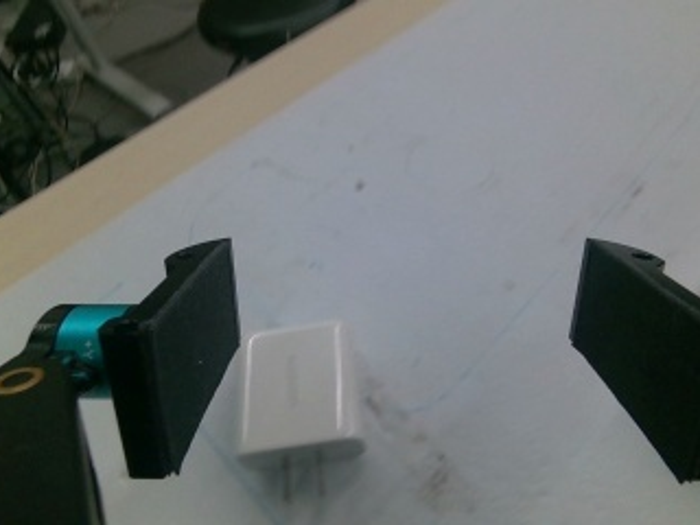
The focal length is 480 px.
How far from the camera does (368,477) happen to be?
0.598 ft

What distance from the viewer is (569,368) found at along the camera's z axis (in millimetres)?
198

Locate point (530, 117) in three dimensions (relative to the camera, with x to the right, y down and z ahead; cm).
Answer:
(11.2, -9.0, 29.0)

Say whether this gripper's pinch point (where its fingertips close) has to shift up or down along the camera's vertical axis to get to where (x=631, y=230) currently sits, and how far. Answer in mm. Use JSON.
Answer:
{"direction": "up", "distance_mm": 24}

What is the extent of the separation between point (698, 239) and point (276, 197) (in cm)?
22.0

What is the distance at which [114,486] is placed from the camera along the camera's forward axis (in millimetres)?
191

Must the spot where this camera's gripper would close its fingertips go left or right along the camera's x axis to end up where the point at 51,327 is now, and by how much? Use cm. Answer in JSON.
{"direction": "left", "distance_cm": 6.3}

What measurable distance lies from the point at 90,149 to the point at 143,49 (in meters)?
0.510

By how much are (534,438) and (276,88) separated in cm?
28.8

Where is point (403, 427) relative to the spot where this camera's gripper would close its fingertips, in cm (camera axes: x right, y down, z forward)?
(0.9, 5.9, 7.8)

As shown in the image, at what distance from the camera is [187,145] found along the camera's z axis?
323 mm

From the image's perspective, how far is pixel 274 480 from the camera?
0.186m

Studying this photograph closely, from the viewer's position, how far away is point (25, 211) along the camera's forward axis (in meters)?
0.313

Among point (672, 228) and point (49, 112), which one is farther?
point (49, 112)

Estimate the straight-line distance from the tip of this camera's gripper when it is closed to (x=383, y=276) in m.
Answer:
0.122

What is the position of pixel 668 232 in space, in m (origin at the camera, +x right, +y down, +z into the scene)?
(0.159, -0.015, 0.231)

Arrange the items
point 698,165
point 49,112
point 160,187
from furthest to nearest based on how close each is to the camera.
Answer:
point 49,112 > point 160,187 > point 698,165

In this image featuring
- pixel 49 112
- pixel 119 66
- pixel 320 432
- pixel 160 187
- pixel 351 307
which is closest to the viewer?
pixel 320 432

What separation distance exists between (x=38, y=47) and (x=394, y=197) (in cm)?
188.0

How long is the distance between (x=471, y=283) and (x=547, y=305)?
36 mm

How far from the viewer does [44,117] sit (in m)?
1.302

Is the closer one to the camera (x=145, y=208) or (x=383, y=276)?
(x=383, y=276)

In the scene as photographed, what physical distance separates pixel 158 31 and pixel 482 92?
1726 millimetres

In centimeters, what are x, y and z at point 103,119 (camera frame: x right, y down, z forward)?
(-72.6, -42.4, 141.8)

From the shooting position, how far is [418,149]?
11.17 inches

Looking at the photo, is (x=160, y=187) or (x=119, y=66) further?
(x=119, y=66)

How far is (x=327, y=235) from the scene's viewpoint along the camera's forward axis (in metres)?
0.254
